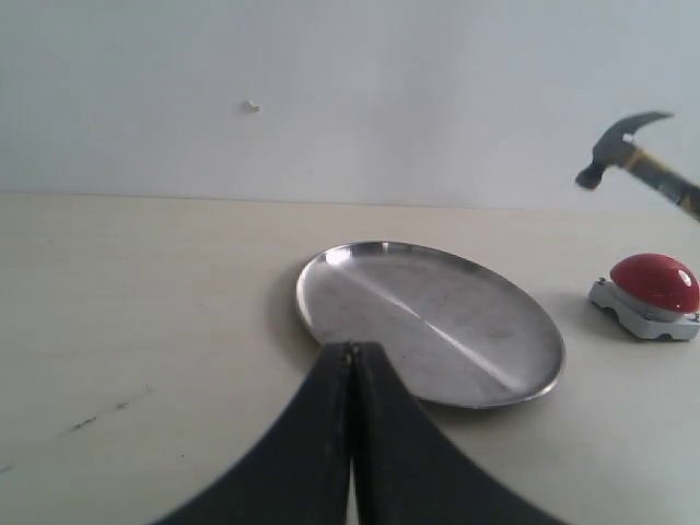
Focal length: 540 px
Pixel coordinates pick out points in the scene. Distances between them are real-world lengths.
the spot at pixel (364,95) ↔ the spot at pixel (605,353) distance: 15.8 inches
farther of the spot at pixel (323,166) and the spot at pixel (257,34): The spot at pixel (323,166)
the spot at pixel (580,395) distance to camera: 18.5 inches
the spot at pixel (364,95) depth: 26.8 inches
